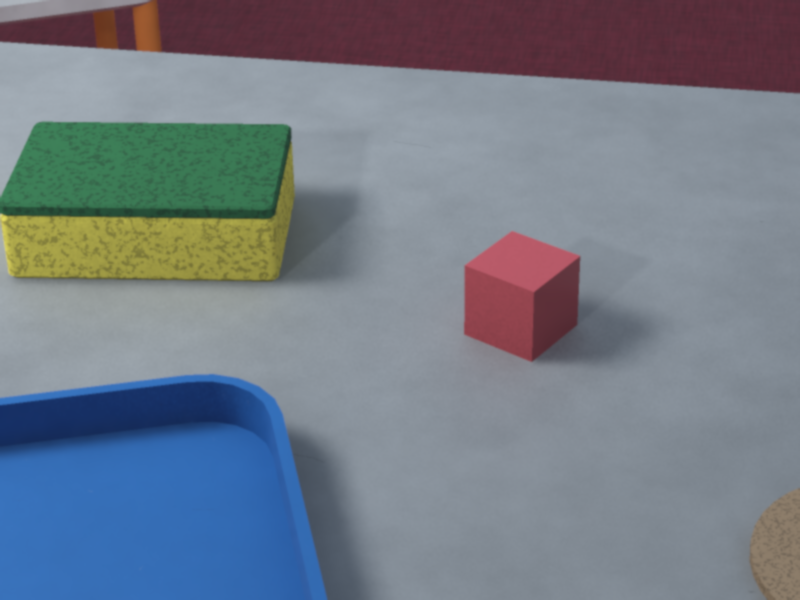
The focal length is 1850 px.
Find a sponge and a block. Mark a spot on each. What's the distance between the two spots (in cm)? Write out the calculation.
Sponge: pixel (149, 201), depth ~ 76.0 cm
Block: pixel (521, 295), depth ~ 71.0 cm
Gap across the image ~ 15.4 cm
Depth gap = 76.0 - 71.0 = 5.0 cm
Distance = sqrt(gap across the image**2 + depth gap**2) = sqrt(15.4**2 + 5.0**2) = 16.2 cm
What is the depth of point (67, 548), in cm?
62.9
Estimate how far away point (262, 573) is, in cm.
61.7
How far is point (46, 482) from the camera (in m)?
0.660
